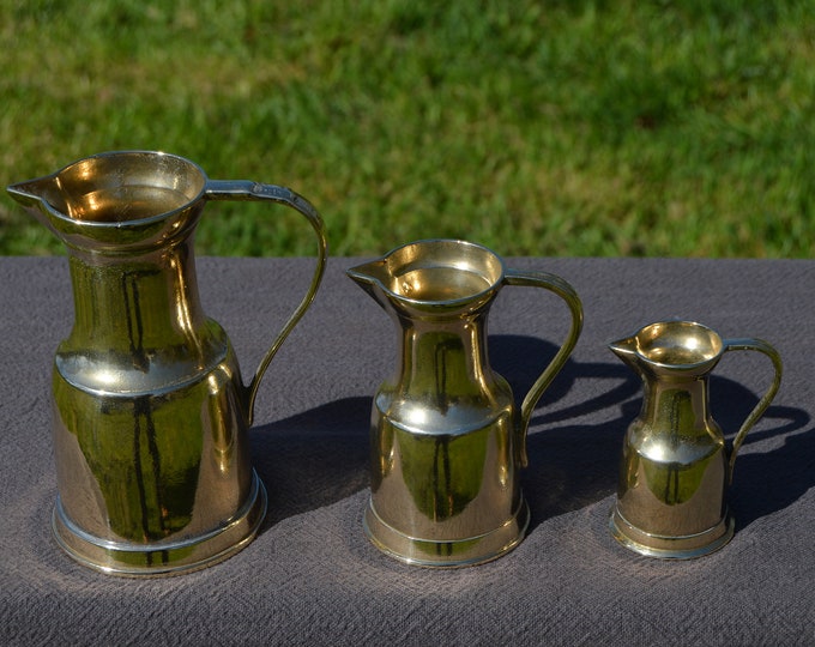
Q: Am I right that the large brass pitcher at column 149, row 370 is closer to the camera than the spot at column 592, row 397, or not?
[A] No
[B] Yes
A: B
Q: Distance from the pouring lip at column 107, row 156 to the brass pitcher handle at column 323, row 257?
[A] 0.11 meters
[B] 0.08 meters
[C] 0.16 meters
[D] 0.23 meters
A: A
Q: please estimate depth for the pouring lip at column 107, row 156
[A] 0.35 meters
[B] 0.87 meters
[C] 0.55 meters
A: B
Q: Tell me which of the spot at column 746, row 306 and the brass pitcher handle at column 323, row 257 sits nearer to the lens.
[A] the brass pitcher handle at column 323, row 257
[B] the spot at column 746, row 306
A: A
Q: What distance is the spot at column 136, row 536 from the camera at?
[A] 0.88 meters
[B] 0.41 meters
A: A
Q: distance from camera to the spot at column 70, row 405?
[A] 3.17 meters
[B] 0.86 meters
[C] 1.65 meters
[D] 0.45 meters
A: B
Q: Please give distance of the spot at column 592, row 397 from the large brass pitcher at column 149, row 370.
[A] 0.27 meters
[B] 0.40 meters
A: A
